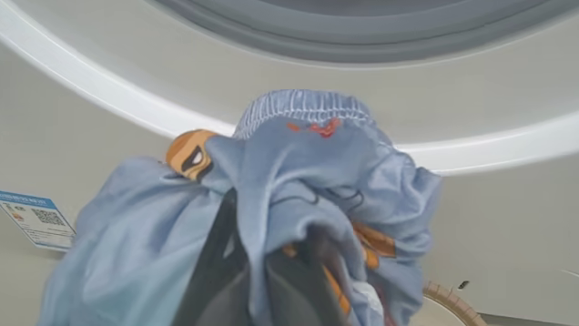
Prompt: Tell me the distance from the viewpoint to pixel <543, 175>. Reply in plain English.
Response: The distance between the camera and pixel <543, 175> comes out to 11.2 in.

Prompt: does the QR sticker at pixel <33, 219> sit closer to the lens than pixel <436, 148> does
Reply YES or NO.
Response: NO

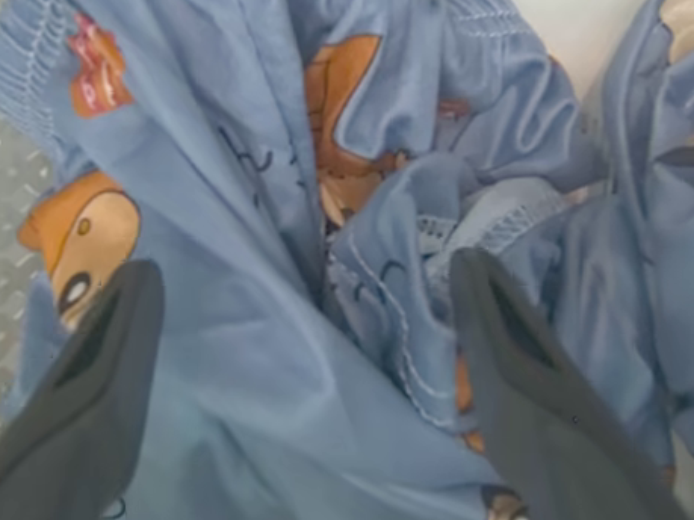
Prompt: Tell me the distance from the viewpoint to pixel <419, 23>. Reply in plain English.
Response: The distance between the camera and pixel <419, 23> comes out to 5.5 in.

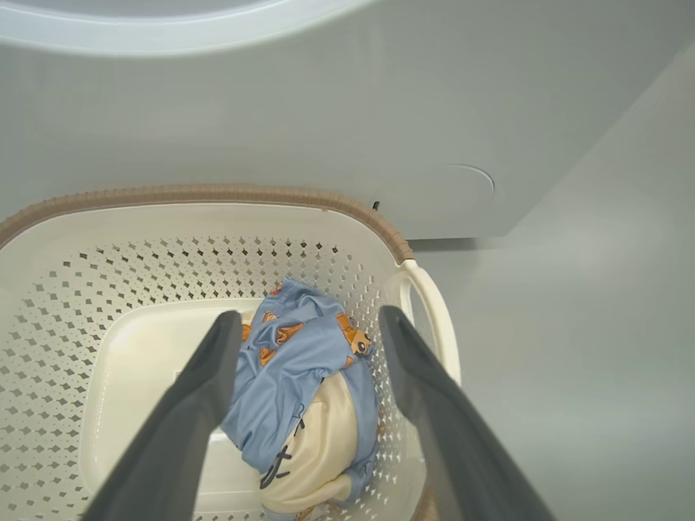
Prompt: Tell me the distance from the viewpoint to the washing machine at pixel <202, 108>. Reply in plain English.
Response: The distance between the camera and the washing machine at pixel <202, 108> comes out to 8.6 in.

